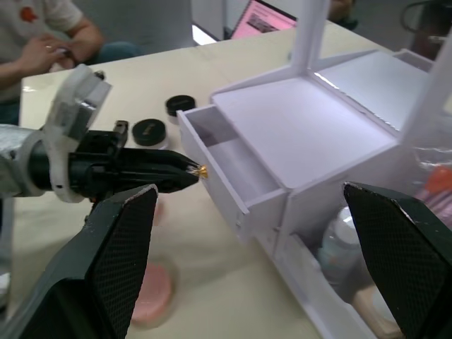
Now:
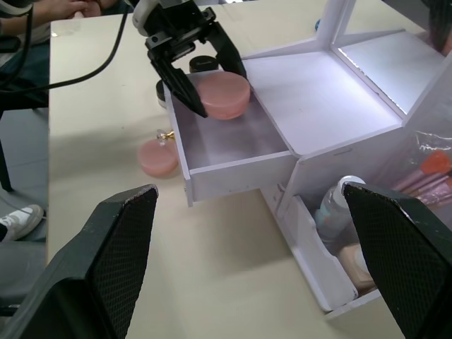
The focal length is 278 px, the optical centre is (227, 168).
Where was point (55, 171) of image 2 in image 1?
[21, 235]
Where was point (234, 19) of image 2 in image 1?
[209, 58]
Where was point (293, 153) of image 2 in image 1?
[284, 189]
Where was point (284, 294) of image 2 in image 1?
out of view
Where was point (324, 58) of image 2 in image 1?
[302, 84]
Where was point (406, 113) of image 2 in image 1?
[399, 129]
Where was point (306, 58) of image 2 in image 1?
[284, 85]
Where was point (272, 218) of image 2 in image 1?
[271, 262]
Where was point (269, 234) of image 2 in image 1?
[269, 281]
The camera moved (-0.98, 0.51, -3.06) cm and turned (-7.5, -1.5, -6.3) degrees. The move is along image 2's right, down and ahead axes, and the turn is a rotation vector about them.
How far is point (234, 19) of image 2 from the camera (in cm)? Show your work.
In image 1: (209, 58)
Lens distortion: small
With the camera's turn undone = (209, 58) rotated by (7.5, 1.5, 6.3) degrees = (230, 12)
Disparity in y = 12 - 19 = -7 px, too small to triangulate
Depth by eye ≈ 64.0 cm
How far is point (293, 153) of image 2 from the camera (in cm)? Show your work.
In image 1: (284, 189)
Lens distortion: small
With the camera's turn undone = (284, 189) rotated by (7.5, 1.5, 6.3) degrees = (291, 159)
Disparity in y = 159 - 153 = 6 px, too small to triangulate
Depth by eye ≈ 24.6 cm
